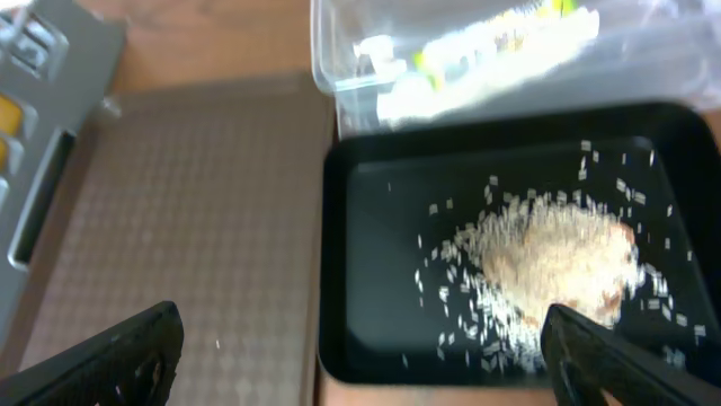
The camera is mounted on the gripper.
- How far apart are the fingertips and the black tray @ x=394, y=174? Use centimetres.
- approx 23.8 centimetres
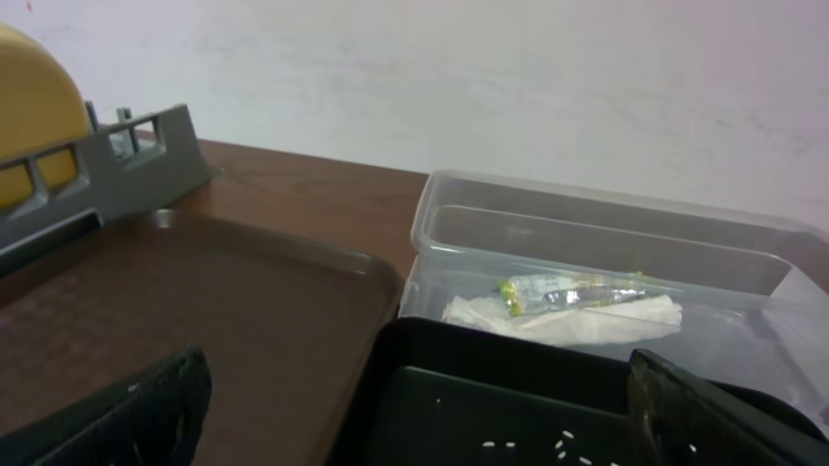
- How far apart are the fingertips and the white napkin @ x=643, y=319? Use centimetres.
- approx 31.0 centimetres
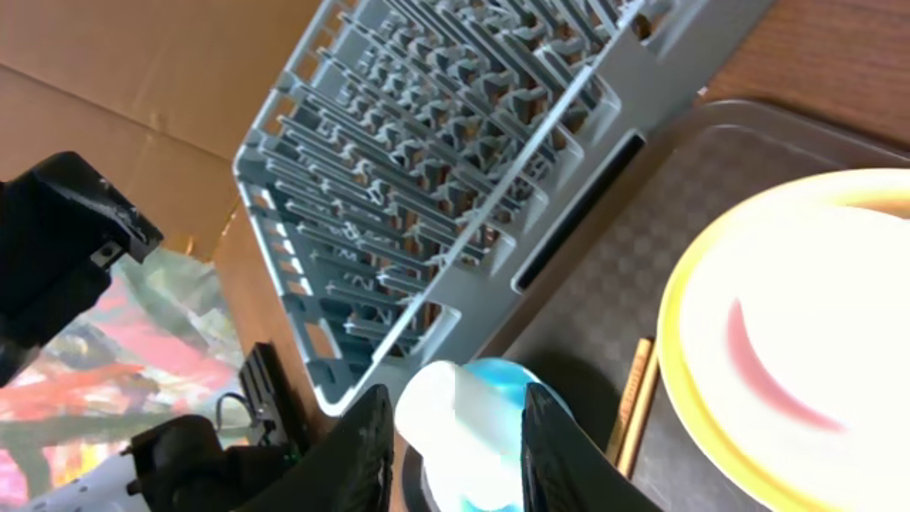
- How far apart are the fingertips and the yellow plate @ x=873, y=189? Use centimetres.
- approx 26.9 centimetres
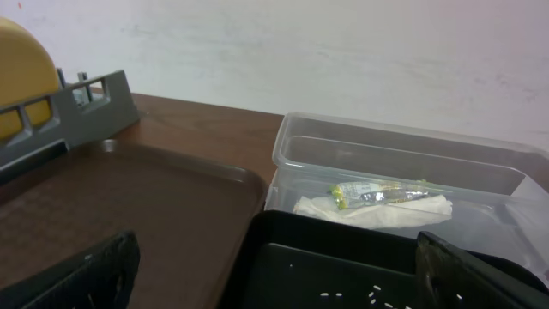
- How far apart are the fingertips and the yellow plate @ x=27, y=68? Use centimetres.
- approx 40.5 centimetres
